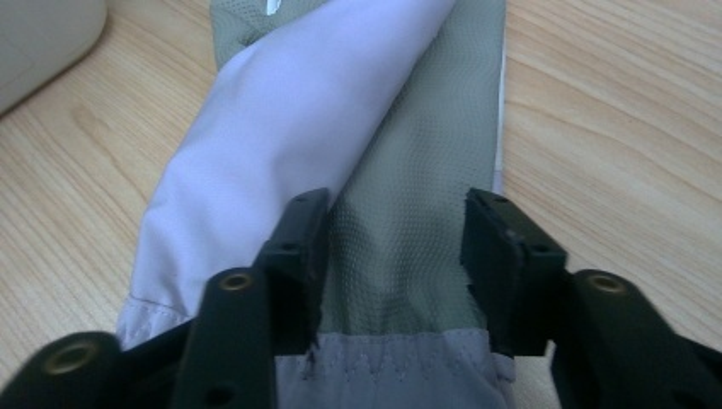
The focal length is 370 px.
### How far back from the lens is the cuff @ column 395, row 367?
8.3 centimeters

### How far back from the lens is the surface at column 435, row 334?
8.6 centimeters

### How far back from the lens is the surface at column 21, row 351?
11.2 centimeters

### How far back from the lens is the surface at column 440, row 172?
10.5 centimeters

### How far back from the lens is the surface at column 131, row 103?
14.8 centimeters

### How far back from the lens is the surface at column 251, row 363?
4.9 centimeters

